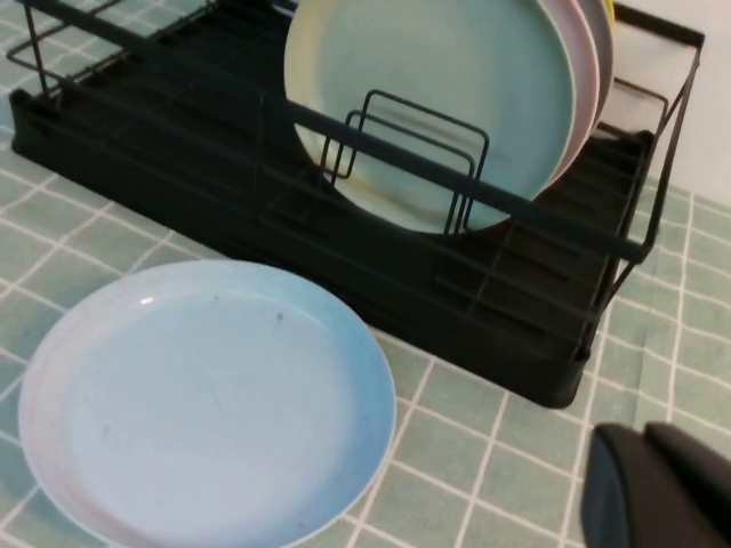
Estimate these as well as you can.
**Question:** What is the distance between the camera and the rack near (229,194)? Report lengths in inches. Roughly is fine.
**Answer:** 19

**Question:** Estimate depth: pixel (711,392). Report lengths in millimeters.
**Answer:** 447

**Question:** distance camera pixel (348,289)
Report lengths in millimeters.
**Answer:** 439

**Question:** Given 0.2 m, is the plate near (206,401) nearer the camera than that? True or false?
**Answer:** False

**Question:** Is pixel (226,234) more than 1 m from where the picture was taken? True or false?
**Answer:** False

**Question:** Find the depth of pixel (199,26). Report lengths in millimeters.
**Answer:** 633

